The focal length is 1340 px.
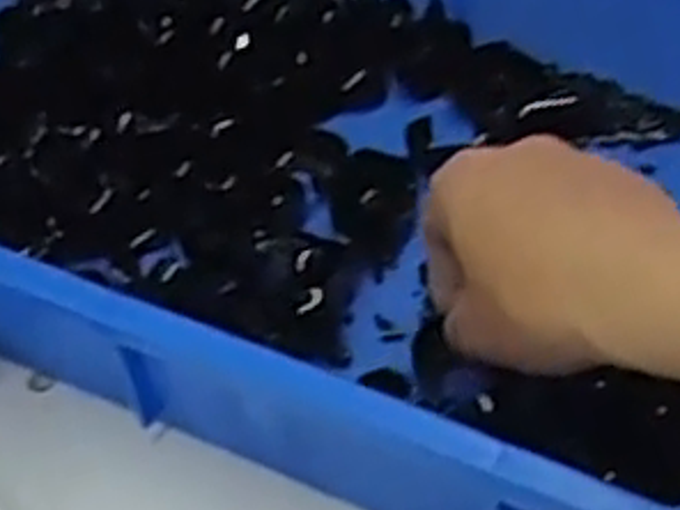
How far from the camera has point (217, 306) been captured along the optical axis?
1.838 feet

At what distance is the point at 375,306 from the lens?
1.813 ft

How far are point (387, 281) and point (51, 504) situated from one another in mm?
164

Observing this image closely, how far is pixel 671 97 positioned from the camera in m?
0.629

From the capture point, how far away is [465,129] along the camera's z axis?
2.053ft

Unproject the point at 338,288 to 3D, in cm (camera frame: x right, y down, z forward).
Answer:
(0.0, 1.4, 55.6)

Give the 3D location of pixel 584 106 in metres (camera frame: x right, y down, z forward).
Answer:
(0.115, -0.069, 0.630)

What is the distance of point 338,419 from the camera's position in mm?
439

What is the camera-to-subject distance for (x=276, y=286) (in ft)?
1.861

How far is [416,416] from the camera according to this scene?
0.418 meters

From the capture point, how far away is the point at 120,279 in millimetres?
563

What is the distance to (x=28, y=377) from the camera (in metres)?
0.552

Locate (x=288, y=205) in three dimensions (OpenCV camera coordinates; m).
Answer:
(-0.023, -0.022, 0.597)
